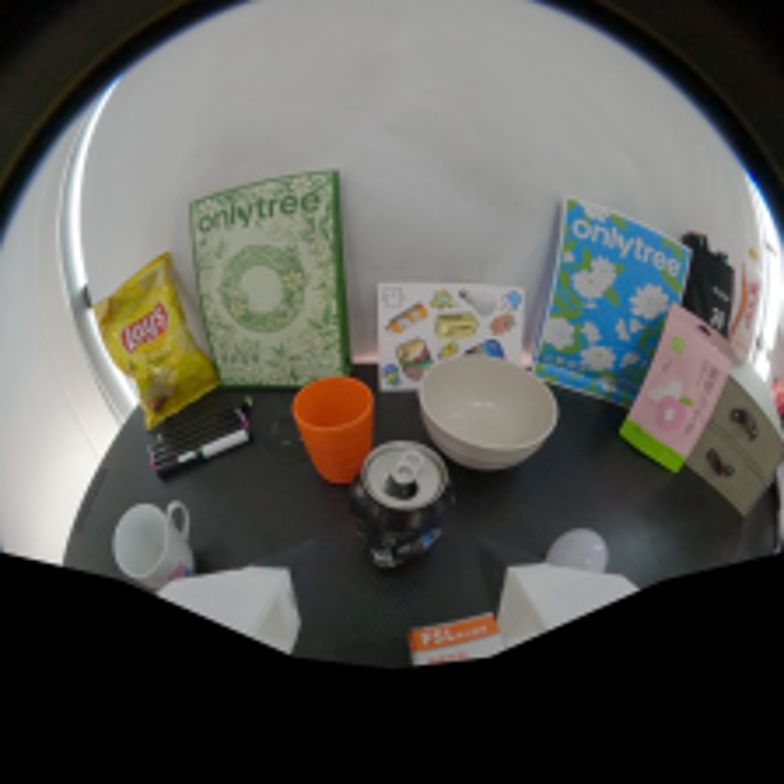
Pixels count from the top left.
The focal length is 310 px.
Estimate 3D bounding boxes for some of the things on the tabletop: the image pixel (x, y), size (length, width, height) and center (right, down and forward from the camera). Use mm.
- black soda can: [400, 498], [63, 55, 111], [4, 96, 217] mm
- beige bowl: [481, 411], [147, 143, 73], [103, 32, 325] mm

